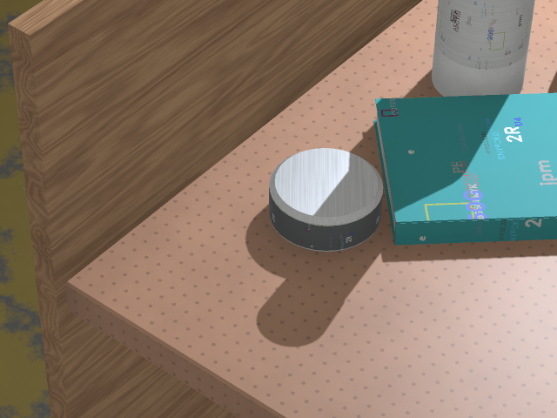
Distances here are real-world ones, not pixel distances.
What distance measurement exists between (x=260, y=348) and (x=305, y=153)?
0.574 ft

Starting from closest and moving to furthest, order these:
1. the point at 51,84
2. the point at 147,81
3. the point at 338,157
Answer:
1. the point at 51,84
2. the point at 147,81
3. the point at 338,157

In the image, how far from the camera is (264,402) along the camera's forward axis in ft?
4.00

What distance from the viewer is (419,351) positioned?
1256 mm

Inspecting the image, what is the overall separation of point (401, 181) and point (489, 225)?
76 millimetres

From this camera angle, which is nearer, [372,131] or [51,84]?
[51,84]

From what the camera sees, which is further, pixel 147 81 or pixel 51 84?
pixel 147 81

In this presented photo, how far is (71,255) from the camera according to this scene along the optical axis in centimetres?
129.1

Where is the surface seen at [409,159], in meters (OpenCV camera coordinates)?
(0.100, -0.038, 1.371)

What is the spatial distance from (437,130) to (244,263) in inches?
7.76

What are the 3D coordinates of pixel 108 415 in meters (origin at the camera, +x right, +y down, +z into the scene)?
(-0.137, 0.166, 1.440)

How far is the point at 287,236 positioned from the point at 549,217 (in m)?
0.20

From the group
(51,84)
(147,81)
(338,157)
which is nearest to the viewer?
(51,84)

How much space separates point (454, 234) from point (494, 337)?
0.324ft

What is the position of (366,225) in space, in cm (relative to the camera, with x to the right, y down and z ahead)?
(6.5, 1.3, 132.2)

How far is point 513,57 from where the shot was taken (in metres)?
1.43

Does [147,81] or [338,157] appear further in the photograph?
[338,157]

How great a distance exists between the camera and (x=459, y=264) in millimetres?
1321

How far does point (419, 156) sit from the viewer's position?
1.37 meters

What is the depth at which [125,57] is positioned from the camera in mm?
1234

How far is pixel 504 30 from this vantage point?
1.40m

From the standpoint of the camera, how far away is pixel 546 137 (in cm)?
139.3

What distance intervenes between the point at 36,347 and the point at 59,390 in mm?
913
